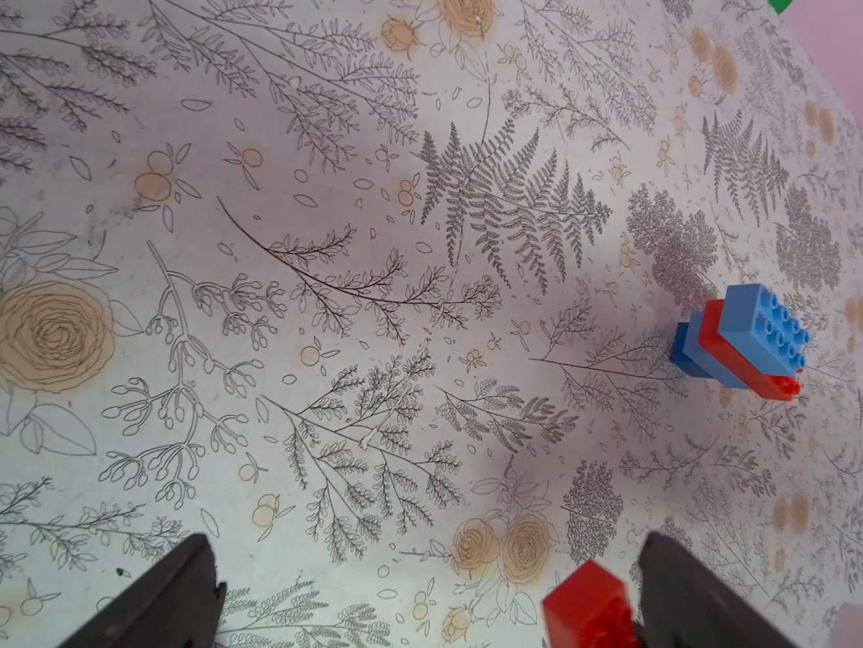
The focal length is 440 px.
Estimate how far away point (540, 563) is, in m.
0.268
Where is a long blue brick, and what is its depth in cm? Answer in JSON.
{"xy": [682, 360], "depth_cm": 34.2}
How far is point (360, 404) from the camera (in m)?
0.219
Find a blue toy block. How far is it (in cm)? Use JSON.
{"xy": [761, 329], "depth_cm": 26.5}
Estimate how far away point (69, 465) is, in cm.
16.1
